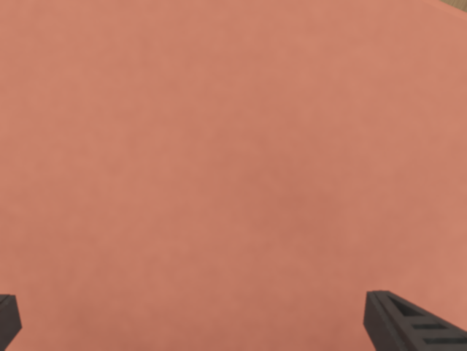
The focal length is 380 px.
Query: Q: in the end effector's frame, how should the end effector translate to align with the point at (217, 161)?
(a) right by 1 centimetre, then up by 3 centimetres
(b) right by 1 centimetre, then down by 3 centimetres
Result: a
Query: vertical distance from gripper axis to the point at (90, 6) (gripper frame)?
(a) up by 7 centimetres
(b) down by 7 centimetres
Result: a
Query: Lateral offset, tool tip to the point at (90, 6)?
(a) left by 2 centimetres
(b) right by 2 centimetres
Result: a
Query: Is the point at (72, 235) on the gripper's right or left side?
(a) left
(b) right
Result: a
Query: Question for the scene: gripper goes 2.8 centimetres ahead in its facing direction — is the point at (72, 235) still beyond it?
(a) Yes
(b) No
Result: b
